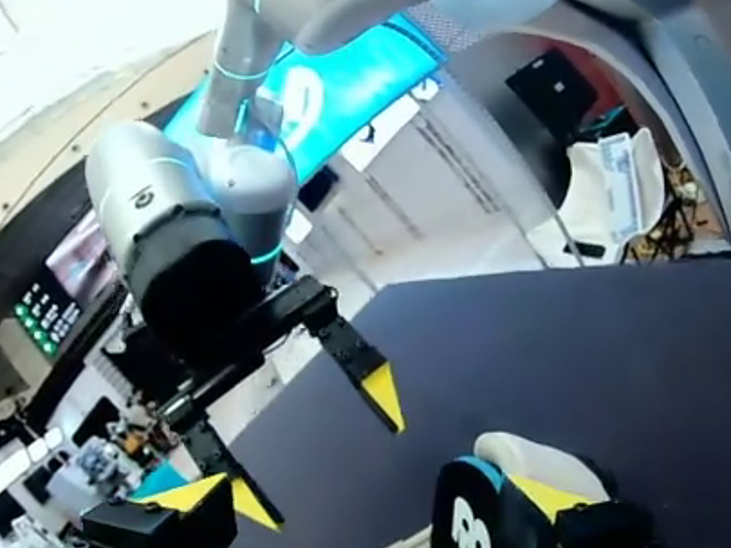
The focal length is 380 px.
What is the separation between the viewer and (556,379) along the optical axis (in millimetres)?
301

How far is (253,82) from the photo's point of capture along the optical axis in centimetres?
54.4

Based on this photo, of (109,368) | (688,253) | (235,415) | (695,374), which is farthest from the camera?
(109,368)

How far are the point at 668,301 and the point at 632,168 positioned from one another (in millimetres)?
1112

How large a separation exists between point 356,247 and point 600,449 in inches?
209.03

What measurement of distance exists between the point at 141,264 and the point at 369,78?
1369mm

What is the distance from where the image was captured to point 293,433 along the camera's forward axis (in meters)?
0.642

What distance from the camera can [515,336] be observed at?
408 millimetres

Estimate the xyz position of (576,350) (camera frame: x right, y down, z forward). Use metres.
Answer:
(0.197, 0.065, 0.312)

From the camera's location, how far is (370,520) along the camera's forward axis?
0.312 meters

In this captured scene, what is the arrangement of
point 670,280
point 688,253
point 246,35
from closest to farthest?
point 670,280 < point 246,35 < point 688,253

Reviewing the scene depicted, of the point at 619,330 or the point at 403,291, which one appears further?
the point at 403,291

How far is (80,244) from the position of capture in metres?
5.101

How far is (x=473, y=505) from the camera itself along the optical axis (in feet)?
0.420

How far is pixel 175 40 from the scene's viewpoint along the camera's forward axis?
434.9 centimetres

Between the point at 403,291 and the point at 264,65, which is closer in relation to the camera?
the point at 264,65

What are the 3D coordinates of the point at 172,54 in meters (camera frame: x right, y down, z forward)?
(-2.756, -3.340, 4.410)

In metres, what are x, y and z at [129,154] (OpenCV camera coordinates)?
(-0.202, -0.112, 0.275)

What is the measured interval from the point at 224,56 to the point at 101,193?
328 millimetres

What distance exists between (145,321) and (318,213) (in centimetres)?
541.4

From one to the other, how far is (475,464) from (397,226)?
4.870 metres

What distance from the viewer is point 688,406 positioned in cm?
17.5

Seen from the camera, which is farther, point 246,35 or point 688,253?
point 688,253
